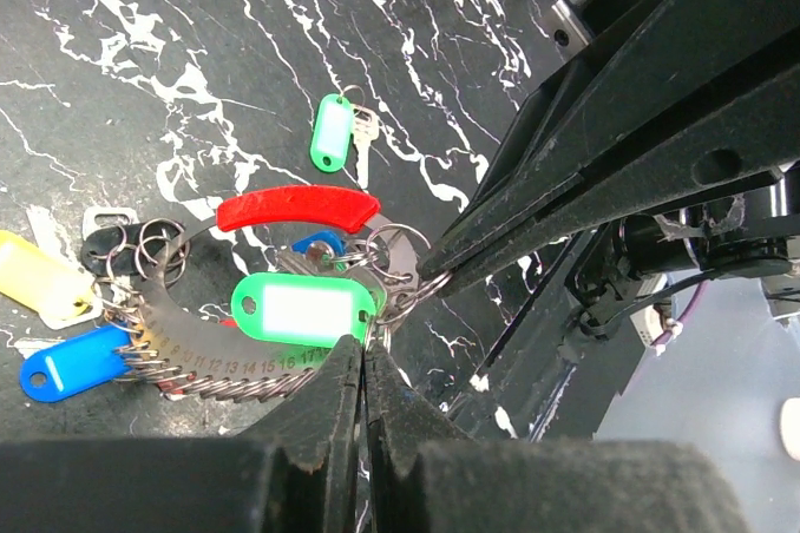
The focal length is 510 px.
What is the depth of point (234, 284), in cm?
25.8
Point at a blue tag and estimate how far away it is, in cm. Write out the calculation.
Position in the image: (78, 363)
Opposite edges: (67, 341), (86, 389)
Size in pixels = sqrt((86 - 67)^2 + (389 - 341)^2) = 52 px
Real size: about 2.1 cm
Distance from the camera = focal length * real size / size in pixels = 510 * 2.1 / 52 = 20.6 cm
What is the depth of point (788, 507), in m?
0.61
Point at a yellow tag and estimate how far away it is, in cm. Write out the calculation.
Position in the image: (5, 262)
Opposite edges: (13, 299), (40, 250)
Size in pixels = sqrt((40 - 13)^2 + (299 - 250)^2) = 56 px
Real size: about 2.2 cm
Distance from the camera = focal length * real size / size in pixels = 510 * 2.2 / 56 = 20.0 cm
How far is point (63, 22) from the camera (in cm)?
22.9
